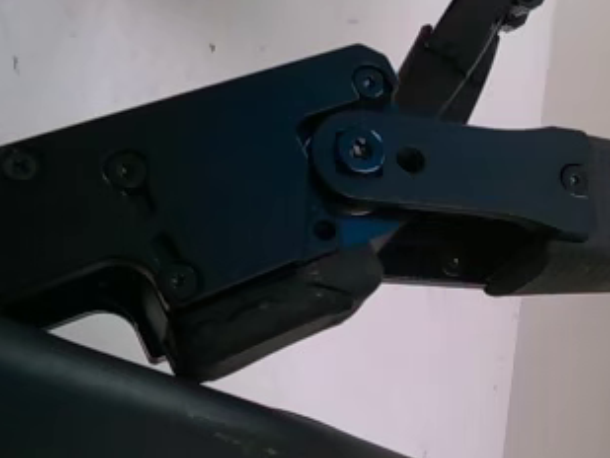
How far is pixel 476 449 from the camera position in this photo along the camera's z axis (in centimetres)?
62.8

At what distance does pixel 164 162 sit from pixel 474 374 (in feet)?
1.90

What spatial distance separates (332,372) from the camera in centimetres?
39.8

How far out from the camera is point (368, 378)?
0.44 meters

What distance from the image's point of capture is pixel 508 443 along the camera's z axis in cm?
70.1

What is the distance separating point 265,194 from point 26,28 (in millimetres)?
171

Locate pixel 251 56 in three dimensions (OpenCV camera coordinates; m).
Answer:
(-0.021, -0.071, 0.335)

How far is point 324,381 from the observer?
0.39 m

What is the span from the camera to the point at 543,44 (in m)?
0.89

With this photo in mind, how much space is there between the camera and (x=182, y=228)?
83 mm

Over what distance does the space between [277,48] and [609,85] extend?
25.44 inches

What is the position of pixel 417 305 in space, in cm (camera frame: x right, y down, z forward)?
(7.5, 5.0, 51.0)

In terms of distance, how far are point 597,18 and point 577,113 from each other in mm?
148

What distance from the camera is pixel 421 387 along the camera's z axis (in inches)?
20.25

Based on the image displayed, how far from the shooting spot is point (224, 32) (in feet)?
1.04

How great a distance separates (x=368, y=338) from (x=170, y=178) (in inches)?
14.33

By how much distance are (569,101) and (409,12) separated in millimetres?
449

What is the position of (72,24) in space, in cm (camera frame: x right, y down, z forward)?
(-6.8, -6.0, 24.7)
